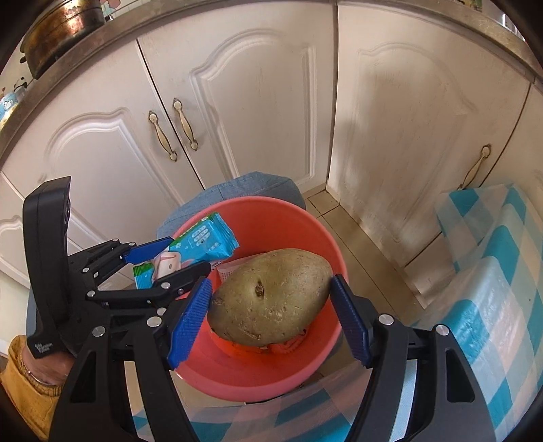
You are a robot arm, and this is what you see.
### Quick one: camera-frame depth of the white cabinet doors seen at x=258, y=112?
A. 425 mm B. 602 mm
A

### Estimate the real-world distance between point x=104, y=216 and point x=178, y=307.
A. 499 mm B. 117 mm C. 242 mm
A

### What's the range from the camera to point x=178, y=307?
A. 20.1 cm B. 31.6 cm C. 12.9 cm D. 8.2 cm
D

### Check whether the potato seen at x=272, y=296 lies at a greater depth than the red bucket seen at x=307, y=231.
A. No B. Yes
A

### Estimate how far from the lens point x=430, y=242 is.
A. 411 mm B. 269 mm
A

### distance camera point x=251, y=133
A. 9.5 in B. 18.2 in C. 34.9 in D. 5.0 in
B

